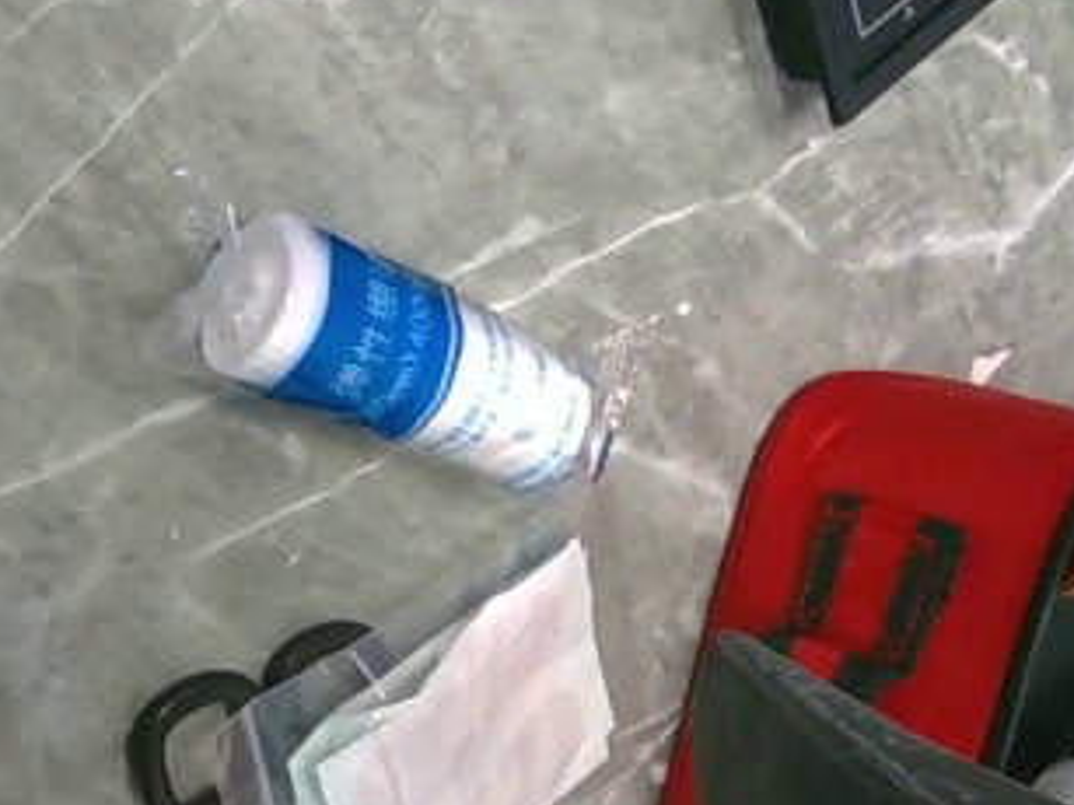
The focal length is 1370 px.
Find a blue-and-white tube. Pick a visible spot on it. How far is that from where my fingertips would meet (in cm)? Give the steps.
Where the fingertips would meet: pixel (297, 655), depth ~ 14.9 cm
Blue-and-white tube: pixel (344, 334), depth ~ 24.6 cm
Forward = object depth - fingertip depth = 24.6 - 14.9 = 9.7 cm
Right of the fingertips ~ 0.5 cm
Down from the fingertips ~ -4.6 cm
Distance = sqrt(forward**2 + right**2 + down**2) = sqrt(9.7**2 + 0.5**2 + (-4.6)**2) = 10.7 cm
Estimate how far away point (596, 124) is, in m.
0.306
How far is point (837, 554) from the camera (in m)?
0.335
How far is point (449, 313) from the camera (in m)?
0.263
